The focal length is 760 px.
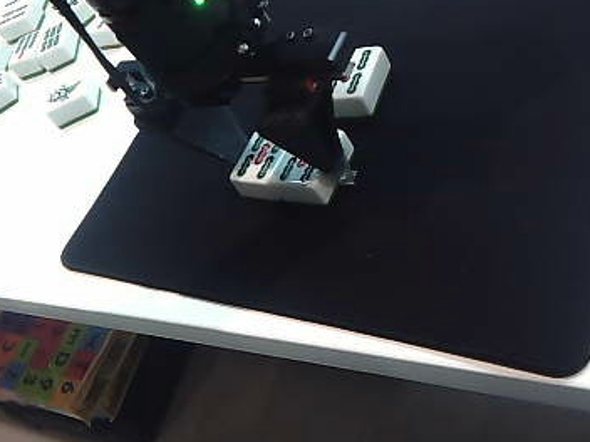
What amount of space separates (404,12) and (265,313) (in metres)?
0.240

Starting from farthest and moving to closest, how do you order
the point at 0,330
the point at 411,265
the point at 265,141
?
the point at 0,330, the point at 265,141, the point at 411,265

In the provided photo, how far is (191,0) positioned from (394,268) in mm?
171

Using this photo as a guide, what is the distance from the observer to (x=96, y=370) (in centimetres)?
137.2

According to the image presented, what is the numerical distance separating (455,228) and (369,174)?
2.78 inches

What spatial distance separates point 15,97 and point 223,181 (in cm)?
32.4

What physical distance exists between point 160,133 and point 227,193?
0.245 feet

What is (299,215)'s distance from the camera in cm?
46.1

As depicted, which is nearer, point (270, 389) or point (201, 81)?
point (201, 81)

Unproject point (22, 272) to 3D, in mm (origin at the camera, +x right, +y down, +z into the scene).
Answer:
(-205, 38, 559)

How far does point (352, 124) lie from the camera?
0.489m

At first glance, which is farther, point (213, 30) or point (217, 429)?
point (217, 429)

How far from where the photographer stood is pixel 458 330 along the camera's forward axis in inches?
14.58

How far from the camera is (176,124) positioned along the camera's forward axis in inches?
17.49

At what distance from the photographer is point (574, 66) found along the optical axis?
438mm

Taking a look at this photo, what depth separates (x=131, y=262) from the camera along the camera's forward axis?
1.661 ft

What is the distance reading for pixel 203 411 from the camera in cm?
145.9

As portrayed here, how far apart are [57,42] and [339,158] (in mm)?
401

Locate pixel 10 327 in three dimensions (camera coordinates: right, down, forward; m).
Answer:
(-0.594, 0.223, 1.551)

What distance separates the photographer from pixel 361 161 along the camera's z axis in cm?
46.5

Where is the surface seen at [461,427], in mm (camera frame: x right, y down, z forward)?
(262, 327, 1231)

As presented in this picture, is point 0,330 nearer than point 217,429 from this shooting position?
No

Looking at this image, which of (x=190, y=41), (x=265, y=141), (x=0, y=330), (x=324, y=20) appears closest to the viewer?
(x=190, y=41)
